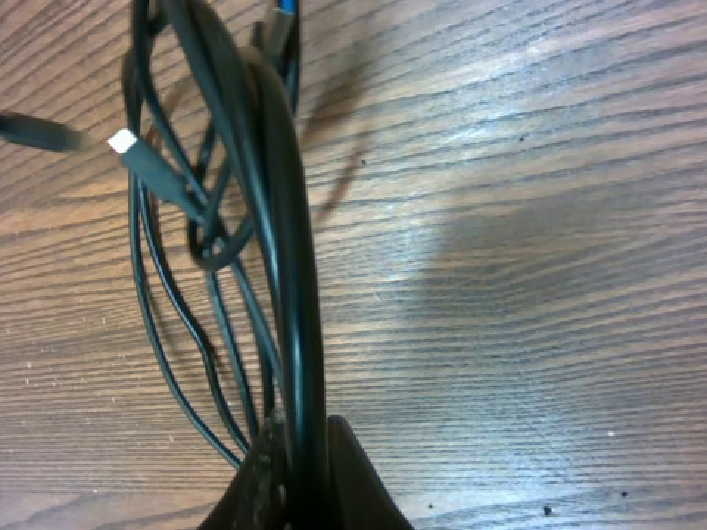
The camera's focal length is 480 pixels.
> Estimate the true distance between point <170, 83> and point <165, 499>. Answer in m. Tell me briefly.
It comes to 0.209 m.
> Depth reading at point <170, 83> in m? Tell me briefly.
It's 0.204 m away.
> Give me the depth of point <454, 133>. Answer in m. Tell me briefly.
I'd say 0.177 m.
> please estimate depth for point <606, 172>
Answer in m. Tell me briefly.
It's roughly 0.167 m from the lens.
> Estimate how far from the lens point <598, 211> is. Answer in m. Tell me briefly.
I'd say 0.169 m.
> Are the camera and point <180, 507> more than 0.15 m apart? Return a boolean.
True
